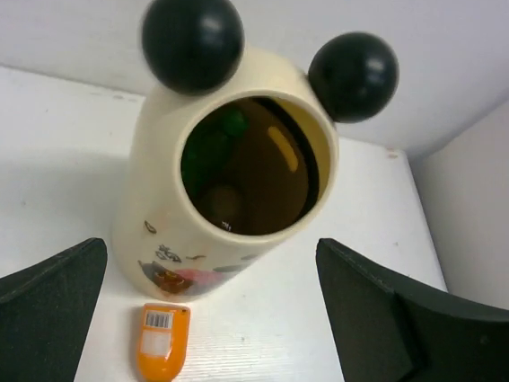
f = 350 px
The barcoded orange bottle - right of the hand or not?
Answer:
No.
Is the gripper going to be short of the barcoded orange bottle even after moving 2 centimetres in the direction it points?
Answer:
Yes.
